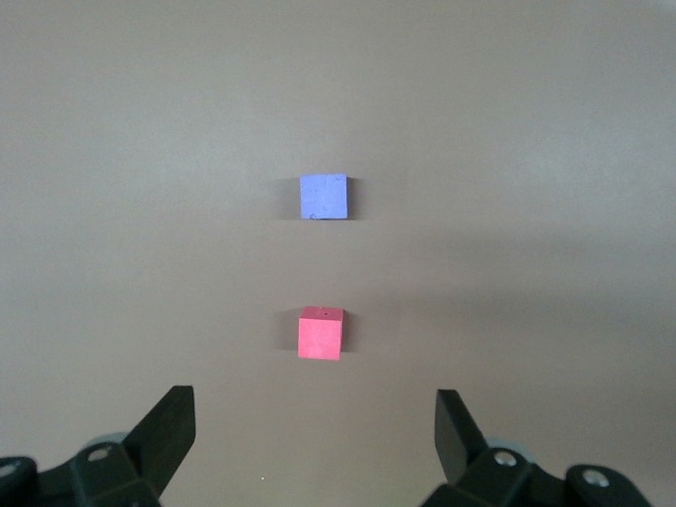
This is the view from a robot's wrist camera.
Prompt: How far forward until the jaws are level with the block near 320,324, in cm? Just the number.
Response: 41.0

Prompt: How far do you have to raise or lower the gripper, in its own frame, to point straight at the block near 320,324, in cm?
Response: down by 6.8

